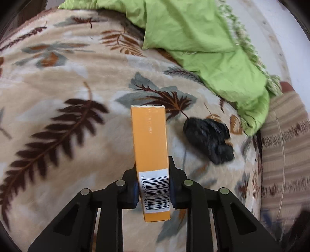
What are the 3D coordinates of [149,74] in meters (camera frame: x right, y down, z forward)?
(-0.010, -0.110, 0.224)

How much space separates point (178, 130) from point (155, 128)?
13.1cm

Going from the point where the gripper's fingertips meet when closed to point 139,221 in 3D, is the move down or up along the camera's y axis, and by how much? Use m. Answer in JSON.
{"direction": "down", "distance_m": 0.077}

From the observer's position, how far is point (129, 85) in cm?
18.4

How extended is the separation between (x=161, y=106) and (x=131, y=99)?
10.4cm

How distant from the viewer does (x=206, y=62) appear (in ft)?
1.112

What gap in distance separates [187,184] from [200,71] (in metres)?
0.392

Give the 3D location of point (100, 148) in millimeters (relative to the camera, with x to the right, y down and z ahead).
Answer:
(-63, 22, 126)

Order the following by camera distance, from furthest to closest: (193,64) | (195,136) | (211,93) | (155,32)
(211,93) > (193,64) > (155,32) > (195,136)

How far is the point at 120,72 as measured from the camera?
0.184 meters

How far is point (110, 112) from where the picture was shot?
0.489 feet

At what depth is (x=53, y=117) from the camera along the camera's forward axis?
0.340ft

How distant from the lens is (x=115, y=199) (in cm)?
6.0

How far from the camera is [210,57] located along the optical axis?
324mm

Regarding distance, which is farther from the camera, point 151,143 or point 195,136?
point 195,136

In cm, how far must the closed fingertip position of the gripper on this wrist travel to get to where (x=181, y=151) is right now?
7.5

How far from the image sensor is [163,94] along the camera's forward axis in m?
0.219

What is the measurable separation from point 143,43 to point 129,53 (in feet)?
0.254

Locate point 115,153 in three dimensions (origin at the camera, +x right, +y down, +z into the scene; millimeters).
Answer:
(-47, 28, 135)

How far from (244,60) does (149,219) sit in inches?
24.15

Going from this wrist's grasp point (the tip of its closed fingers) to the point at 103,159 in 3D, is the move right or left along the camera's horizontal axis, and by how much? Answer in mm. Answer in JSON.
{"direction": "left", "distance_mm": 57}

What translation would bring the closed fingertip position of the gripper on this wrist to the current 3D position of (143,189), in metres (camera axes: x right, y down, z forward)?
(-0.009, 0.010, -0.048)

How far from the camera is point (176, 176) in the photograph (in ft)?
0.279

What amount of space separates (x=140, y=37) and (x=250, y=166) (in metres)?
0.601

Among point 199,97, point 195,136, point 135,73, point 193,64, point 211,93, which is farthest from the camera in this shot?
point 211,93

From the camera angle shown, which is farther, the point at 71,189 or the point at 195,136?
the point at 195,136

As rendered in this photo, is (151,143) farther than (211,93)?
No
